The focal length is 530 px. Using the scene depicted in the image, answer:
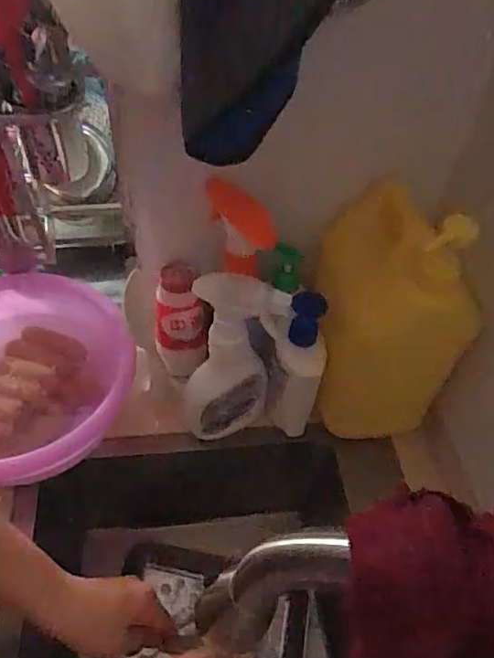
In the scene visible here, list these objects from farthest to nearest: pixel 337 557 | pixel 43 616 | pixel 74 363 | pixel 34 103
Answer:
1. pixel 74 363
2. pixel 34 103
3. pixel 43 616
4. pixel 337 557

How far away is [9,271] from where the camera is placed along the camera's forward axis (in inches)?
25.79

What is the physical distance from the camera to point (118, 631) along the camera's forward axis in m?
0.43

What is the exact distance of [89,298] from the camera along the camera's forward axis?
66.6 cm

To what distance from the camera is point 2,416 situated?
587 mm

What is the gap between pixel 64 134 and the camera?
56.5cm

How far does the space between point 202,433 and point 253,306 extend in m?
0.22

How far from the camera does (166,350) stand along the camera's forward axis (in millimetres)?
669

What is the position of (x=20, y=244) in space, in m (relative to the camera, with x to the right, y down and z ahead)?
(-0.276, -0.102, 0.637)

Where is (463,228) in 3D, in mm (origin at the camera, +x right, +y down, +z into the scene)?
(169, -78, 420)

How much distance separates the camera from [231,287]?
498 millimetres

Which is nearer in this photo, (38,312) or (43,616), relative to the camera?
(43,616)

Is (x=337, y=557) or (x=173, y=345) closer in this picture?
(x=337, y=557)

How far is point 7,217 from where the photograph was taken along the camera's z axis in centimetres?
61.0

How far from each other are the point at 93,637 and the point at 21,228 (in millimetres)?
451

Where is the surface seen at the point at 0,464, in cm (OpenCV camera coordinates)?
(-24.0, 13.3, 50.1)

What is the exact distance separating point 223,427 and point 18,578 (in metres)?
0.29

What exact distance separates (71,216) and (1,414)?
0.32 meters

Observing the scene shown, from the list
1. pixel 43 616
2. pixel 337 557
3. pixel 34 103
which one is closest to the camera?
pixel 337 557

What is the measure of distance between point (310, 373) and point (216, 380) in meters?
0.10

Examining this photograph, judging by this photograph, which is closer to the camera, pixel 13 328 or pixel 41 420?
pixel 41 420

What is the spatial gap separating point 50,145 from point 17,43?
0.11 m

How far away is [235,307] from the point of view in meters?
0.50
